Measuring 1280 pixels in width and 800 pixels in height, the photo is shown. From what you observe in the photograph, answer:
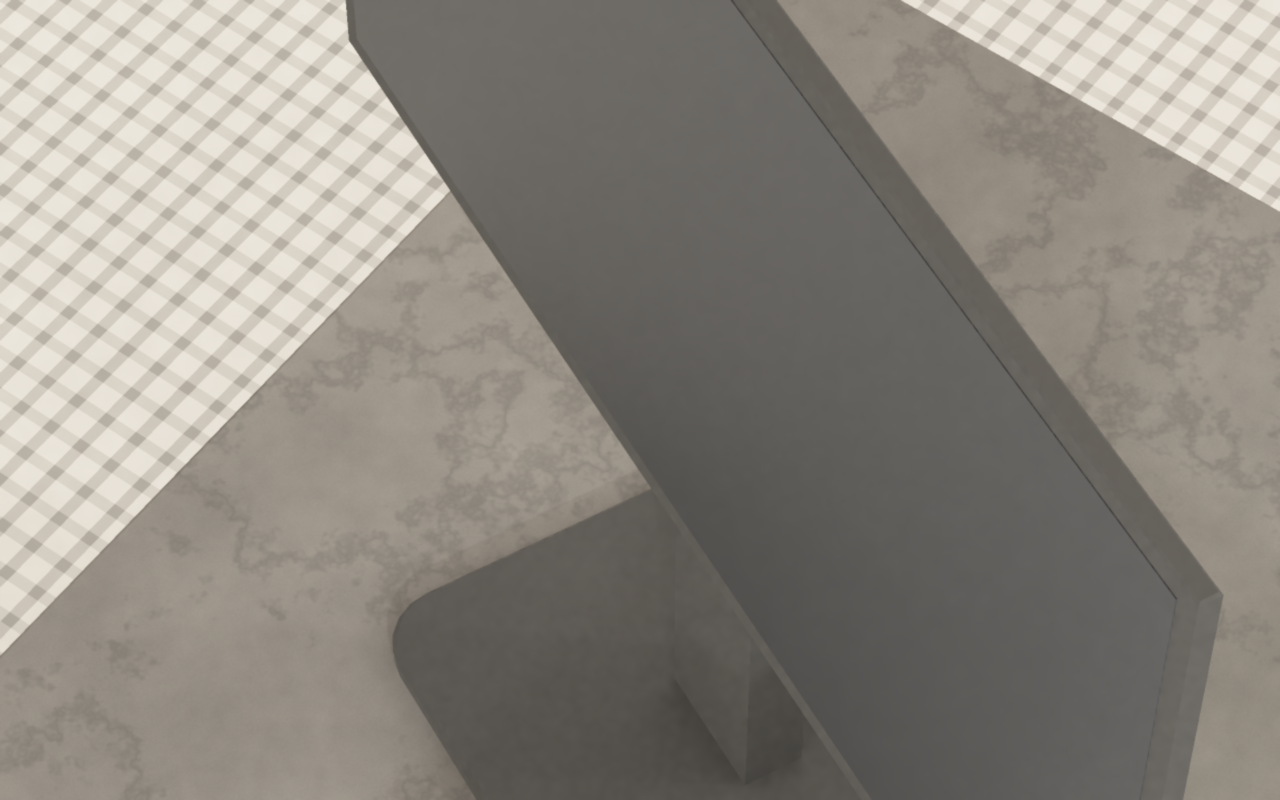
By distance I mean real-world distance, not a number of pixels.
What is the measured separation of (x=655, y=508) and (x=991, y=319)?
1.768 feet

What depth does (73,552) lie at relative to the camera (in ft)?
8.31

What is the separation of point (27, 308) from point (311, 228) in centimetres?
17.4

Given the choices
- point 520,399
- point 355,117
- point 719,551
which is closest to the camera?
point 719,551

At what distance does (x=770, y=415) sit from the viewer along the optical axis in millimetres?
1465

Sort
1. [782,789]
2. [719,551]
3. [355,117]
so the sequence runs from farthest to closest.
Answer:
[355,117] > [782,789] > [719,551]

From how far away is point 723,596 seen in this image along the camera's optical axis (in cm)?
163.4

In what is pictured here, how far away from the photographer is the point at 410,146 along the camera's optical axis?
2700mm

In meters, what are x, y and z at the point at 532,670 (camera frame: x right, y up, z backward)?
(-0.042, -0.105, -1.741)

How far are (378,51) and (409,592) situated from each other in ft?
0.72

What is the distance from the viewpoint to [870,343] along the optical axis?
1.35 m

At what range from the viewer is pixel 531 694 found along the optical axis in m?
1.74

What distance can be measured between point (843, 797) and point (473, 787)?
141 millimetres

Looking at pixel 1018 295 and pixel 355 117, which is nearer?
pixel 1018 295

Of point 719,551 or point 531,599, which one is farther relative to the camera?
point 531,599

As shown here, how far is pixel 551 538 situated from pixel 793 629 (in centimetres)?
25.4

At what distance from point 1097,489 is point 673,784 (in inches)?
19.91

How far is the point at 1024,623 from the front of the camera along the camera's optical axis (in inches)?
52.34

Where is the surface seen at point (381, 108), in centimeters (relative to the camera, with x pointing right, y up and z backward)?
(-15.6, 17.6, -271.6)

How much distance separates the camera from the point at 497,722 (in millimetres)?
1728

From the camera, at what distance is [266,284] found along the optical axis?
8.664 ft

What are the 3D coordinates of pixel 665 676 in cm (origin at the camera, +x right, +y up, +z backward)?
(1.0, -10.7, -174.0)
